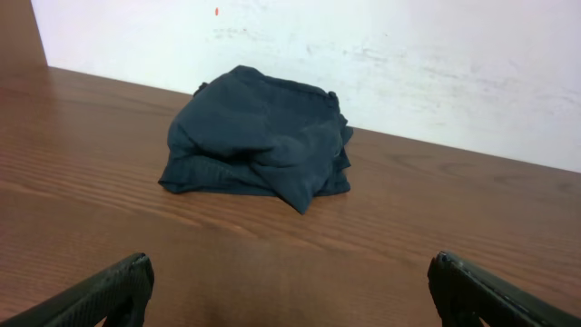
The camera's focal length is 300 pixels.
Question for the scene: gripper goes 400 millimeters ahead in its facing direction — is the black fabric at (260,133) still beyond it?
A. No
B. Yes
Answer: A.
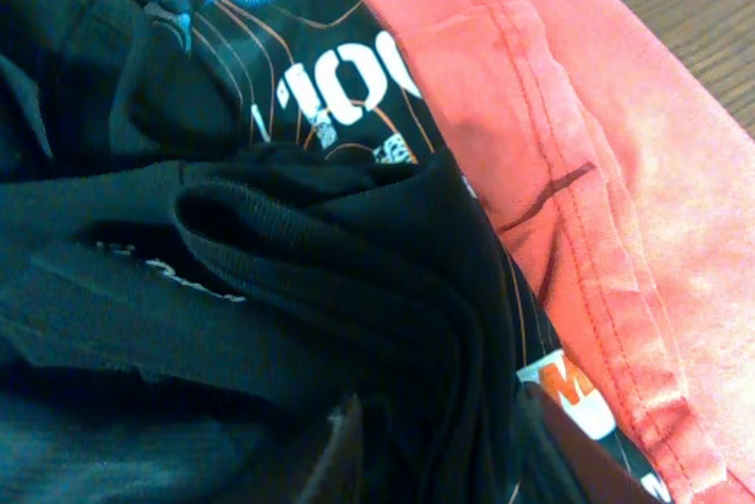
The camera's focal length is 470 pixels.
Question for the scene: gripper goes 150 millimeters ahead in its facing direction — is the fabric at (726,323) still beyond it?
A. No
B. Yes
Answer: A.
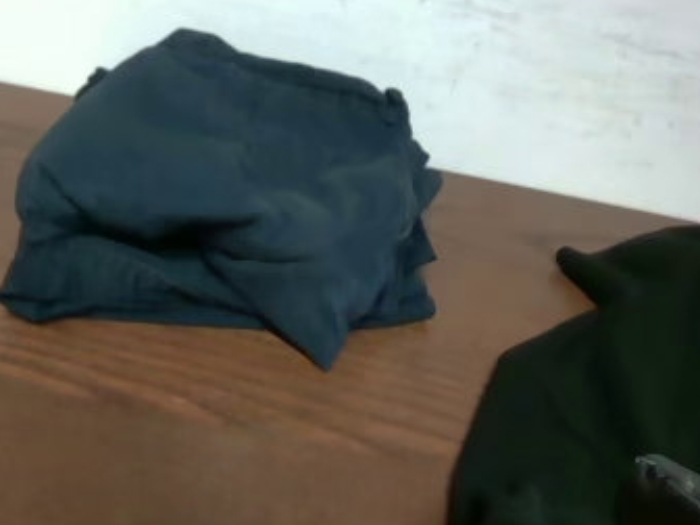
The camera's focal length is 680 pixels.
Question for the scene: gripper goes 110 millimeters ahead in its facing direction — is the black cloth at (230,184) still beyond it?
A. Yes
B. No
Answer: A.
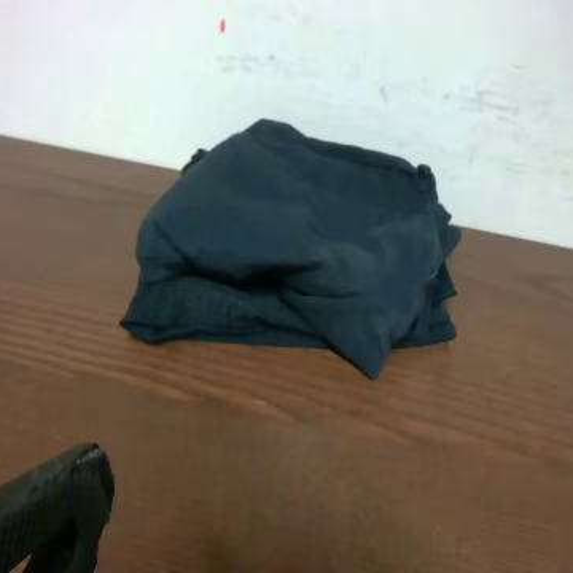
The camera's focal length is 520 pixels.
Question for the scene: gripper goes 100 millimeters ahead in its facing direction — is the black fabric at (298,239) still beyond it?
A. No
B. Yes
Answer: B.
